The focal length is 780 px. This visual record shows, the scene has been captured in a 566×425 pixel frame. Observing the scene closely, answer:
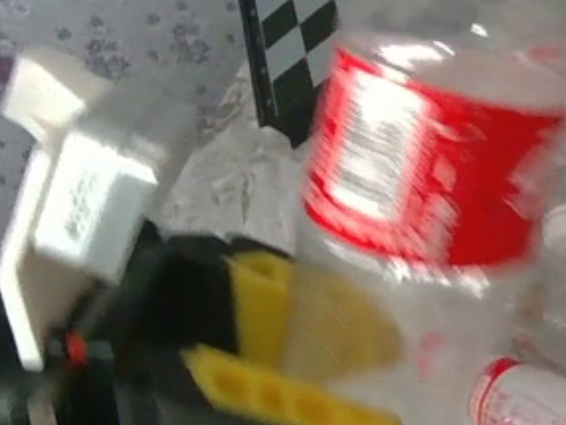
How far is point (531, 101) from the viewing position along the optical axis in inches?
6.80

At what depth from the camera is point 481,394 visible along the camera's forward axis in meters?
0.406

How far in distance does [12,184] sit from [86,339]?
574mm

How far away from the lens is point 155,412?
0.666 ft

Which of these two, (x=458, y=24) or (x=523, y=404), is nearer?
(x=458, y=24)

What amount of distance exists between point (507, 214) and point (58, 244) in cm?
11.1

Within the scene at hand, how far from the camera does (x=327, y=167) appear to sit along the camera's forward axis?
196 mm

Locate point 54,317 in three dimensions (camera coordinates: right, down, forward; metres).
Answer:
(-0.062, 0.029, 0.224)

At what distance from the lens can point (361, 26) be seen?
183 mm

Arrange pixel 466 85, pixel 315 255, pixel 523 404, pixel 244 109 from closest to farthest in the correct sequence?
pixel 466 85 → pixel 315 255 → pixel 523 404 → pixel 244 109

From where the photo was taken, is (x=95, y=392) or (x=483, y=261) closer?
(x=483, y=261)

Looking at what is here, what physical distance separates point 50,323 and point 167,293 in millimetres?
43

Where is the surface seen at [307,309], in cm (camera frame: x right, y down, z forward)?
(0.8, 2.9, 23.5)

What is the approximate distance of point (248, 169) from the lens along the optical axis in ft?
2.318

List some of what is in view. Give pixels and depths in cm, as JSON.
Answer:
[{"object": "red label", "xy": [434, 157], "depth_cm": 17.8}]

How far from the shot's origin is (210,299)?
0.263 metres

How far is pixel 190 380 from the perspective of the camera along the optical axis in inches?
8.16

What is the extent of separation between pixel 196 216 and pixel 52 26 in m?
0.213
